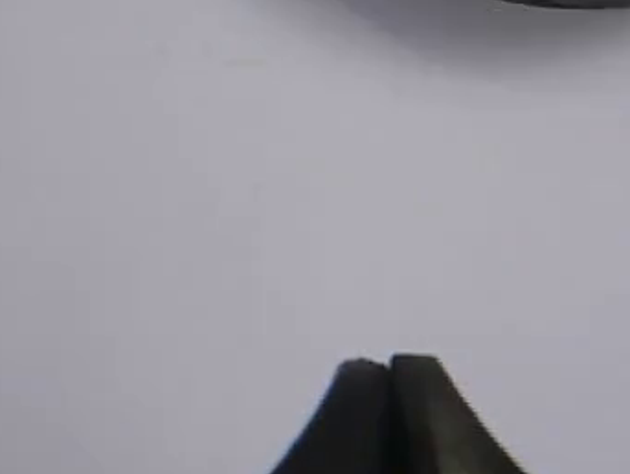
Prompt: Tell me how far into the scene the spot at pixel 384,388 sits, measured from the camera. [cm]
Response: It's 10.4 centimeters away.

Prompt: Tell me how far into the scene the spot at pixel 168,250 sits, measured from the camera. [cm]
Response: It's 32.0 centimeters away.

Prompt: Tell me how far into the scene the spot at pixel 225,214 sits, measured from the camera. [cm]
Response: It's 31.4 centimeters away.

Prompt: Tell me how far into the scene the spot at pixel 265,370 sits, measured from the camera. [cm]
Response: It's 31.7 centimeters away.

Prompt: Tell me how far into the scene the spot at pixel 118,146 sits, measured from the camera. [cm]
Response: It's 32.0 centimeters away.

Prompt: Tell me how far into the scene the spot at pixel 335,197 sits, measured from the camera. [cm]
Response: It's 30.5 centimeters away.

